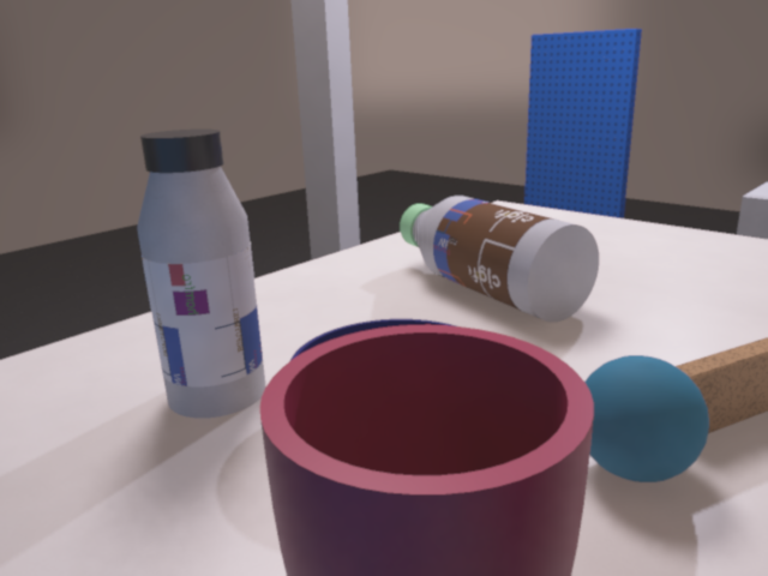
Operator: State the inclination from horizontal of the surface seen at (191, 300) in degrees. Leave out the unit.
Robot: 90
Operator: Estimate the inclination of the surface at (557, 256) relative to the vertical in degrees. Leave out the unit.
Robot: 0
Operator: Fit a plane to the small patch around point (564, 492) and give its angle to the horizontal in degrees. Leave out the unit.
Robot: 90
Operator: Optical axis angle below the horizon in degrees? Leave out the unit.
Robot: 20
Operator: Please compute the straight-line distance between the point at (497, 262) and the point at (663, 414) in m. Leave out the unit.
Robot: 0.160
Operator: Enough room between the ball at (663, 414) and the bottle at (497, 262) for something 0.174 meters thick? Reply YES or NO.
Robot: NO.
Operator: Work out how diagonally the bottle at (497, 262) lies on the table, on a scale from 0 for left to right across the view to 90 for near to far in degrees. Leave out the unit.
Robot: 58
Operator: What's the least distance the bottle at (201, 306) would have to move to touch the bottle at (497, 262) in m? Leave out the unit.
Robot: 0.135
